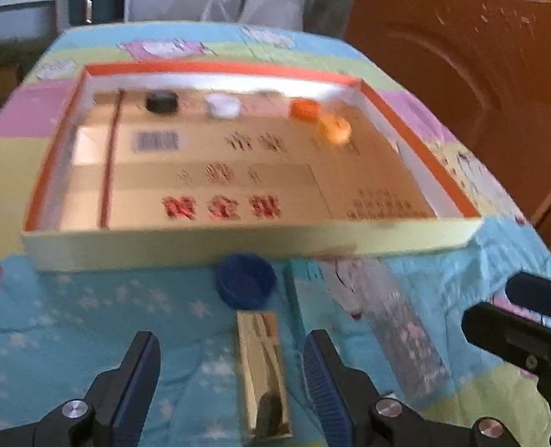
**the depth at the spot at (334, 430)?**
That's 8.1 cm.

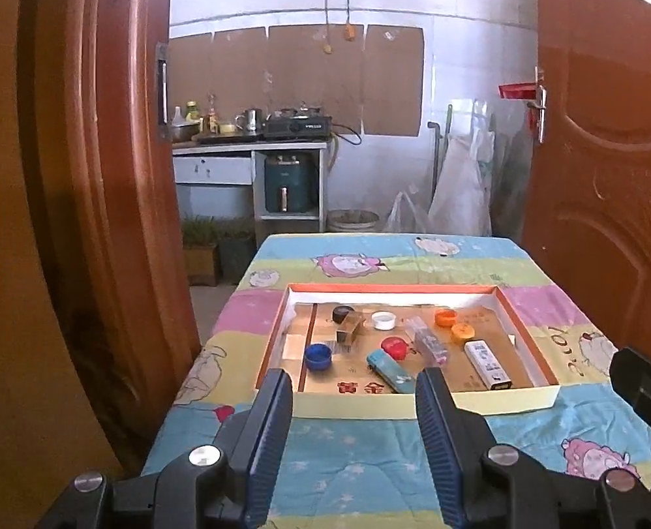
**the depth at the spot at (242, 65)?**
That's 212.6 cm.

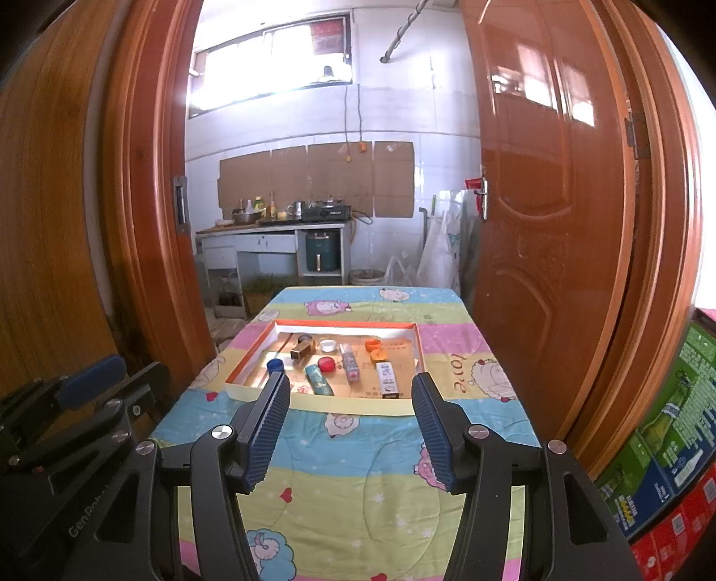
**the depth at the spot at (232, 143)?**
That's 211.2 cm.

